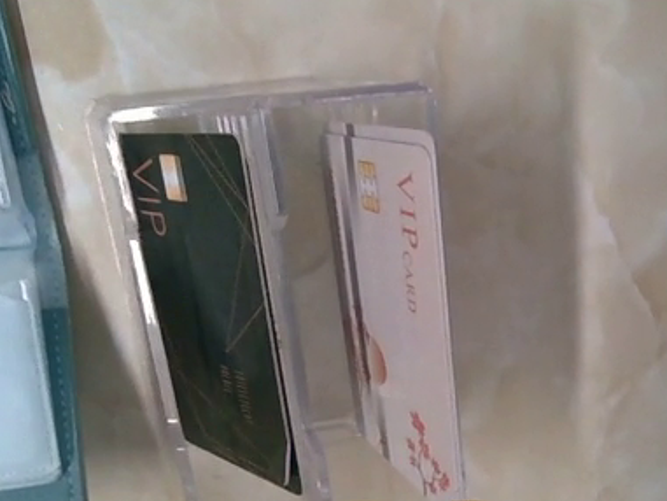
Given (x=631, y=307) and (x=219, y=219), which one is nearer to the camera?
(x=219, y=219)

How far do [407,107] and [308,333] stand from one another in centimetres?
7.2

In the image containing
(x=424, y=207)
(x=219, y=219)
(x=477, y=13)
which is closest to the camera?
(x=424, y=207)

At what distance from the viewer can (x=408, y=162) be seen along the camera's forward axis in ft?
0.45

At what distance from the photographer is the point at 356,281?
0.568 ft

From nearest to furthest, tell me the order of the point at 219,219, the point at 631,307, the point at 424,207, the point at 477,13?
the point at 424,207
the point at 219,219
the point at 477,13
the point at 631,307

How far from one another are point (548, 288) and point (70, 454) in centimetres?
14.5

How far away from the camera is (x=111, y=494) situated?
0.22 meters

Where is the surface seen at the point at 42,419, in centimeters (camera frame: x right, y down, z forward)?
(-7.7, 4.5, 19.0)

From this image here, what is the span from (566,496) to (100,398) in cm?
15.6

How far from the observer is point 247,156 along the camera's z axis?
14.7 centimetres

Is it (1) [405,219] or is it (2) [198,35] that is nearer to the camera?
(1) [405,219]

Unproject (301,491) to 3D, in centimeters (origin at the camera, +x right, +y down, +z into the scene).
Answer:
(-0.8, 5.9, 16.9)

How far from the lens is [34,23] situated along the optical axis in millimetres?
186

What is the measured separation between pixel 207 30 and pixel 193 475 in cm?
13.3

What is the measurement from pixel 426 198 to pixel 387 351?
0.05 meters

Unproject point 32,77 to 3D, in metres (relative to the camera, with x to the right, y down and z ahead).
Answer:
(-0.078, -0.045, 0.190)

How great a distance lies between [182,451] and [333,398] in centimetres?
5.0

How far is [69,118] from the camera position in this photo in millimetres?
192

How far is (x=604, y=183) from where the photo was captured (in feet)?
0.66

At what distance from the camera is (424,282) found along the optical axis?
0.465 feet

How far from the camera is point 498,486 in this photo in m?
0.23

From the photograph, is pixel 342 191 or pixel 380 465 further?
pixel 380 465
